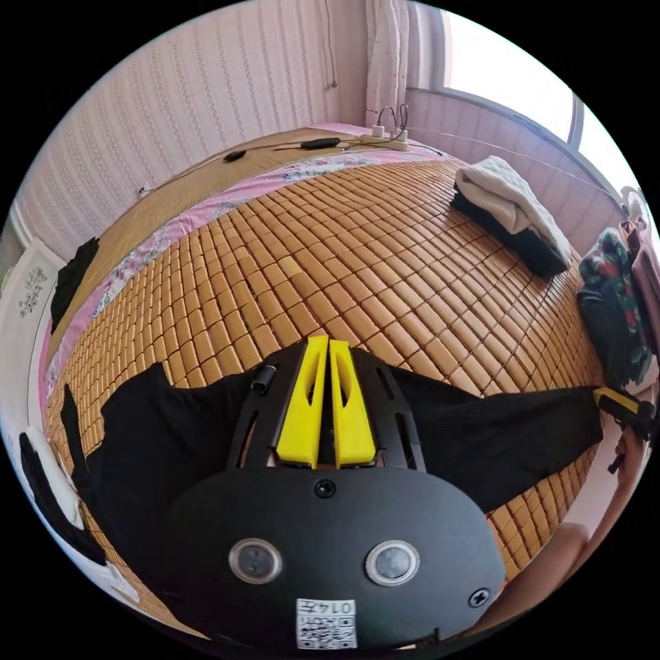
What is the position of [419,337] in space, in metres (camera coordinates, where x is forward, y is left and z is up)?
(0.213, -0.100, -0.002)

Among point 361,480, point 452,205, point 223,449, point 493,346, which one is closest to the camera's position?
point 361,480

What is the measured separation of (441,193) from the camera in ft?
1.175

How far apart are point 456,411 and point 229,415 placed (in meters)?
0.220

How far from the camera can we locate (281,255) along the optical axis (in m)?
0.276

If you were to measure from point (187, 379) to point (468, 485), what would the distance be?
33.6 cm

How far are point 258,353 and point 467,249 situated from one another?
0.367m

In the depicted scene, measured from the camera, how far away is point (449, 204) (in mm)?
332

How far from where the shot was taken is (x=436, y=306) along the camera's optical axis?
0.230m

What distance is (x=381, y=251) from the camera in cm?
27.1

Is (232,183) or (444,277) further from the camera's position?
(232,183)

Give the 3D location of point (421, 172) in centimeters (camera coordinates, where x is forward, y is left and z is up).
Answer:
(41.6, -26.1, 48.7)

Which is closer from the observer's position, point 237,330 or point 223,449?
point 223,449

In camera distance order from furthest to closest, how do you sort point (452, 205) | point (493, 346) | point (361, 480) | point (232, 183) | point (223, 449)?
point (232, 183), point (452, 205), point (493, 346), point (223, 449), point (361, 480)

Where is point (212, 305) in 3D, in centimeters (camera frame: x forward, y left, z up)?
(24.7, 17.5, 4.4)

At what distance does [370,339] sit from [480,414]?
0.144 m

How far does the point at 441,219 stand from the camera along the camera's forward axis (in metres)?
0.306

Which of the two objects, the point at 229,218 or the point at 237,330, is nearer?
the point at 237,330

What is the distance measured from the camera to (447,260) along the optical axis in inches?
10.35

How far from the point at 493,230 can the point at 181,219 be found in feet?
2.482

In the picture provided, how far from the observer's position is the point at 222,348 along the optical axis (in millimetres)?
219

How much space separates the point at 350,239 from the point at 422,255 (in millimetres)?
115

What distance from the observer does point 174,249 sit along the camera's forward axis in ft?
1.056
